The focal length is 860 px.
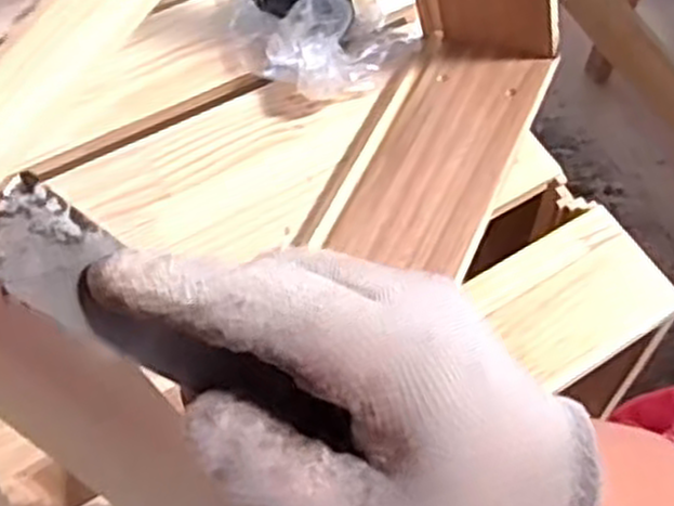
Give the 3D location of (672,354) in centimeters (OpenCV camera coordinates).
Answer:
(59.4, 18.0, 148.8)

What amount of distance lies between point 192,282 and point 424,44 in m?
0.54

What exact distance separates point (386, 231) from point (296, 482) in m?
0.39

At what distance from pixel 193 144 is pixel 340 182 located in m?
0.12

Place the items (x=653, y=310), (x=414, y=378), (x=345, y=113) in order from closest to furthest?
(x=414, y=378) < (x=653, y=310) < (x=345, y=113)

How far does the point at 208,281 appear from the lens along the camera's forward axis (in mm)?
213

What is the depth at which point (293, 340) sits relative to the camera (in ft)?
0.69

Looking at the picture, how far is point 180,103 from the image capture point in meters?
0.68

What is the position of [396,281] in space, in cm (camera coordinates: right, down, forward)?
(1.7, 0.7, 23.4)

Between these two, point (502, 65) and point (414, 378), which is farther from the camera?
point (502, 65)

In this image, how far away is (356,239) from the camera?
0.60 metres

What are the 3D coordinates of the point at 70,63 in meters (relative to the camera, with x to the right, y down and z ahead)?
(-0.068, -0.049, 0.228)

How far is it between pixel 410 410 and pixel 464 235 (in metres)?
0.38

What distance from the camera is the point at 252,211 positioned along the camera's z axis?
0.65 m

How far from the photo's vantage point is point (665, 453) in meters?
0.28

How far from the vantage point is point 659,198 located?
1.66 metres

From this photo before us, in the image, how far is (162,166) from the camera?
669mm

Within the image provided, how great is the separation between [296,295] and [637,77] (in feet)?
5.06

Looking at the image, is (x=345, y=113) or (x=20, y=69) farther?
(x=345, y=113)

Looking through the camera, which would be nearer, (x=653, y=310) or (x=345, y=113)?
(x=653, y=310)

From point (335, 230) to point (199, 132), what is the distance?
0.489 feet

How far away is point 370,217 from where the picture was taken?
0.62m

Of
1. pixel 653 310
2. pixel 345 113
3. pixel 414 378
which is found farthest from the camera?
pixel 345 113
